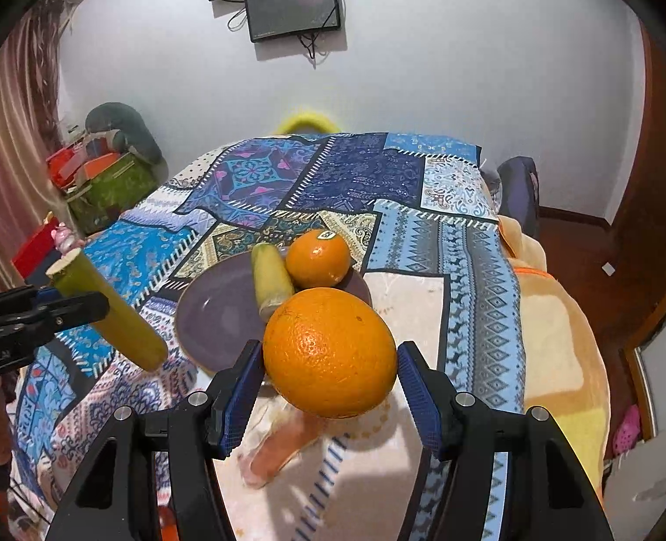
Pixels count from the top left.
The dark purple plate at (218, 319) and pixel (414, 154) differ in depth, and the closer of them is the dark purple plate at (218, 319).
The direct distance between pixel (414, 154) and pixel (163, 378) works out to 51.0 centimeters.
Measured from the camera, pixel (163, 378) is 20.9 centimeters away.
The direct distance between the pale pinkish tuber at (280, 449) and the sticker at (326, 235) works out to 19.6 centimeters.
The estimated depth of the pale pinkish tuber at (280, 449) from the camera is 15.8 centimeters.
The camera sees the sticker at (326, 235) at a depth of 26.5 centimeters.
